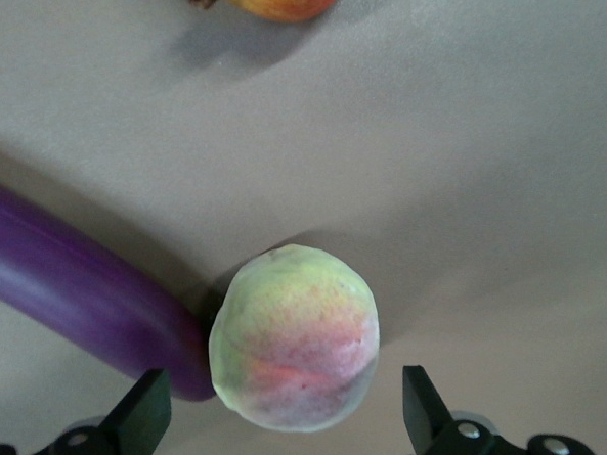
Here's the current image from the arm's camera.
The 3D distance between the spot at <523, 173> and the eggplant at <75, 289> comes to 0.210 m.
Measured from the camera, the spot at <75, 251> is 0.164 m away.
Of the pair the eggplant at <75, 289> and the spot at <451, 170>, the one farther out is the spot at <451, 170>.
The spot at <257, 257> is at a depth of 0.187 m.
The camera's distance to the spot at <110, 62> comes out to 0.169 m.
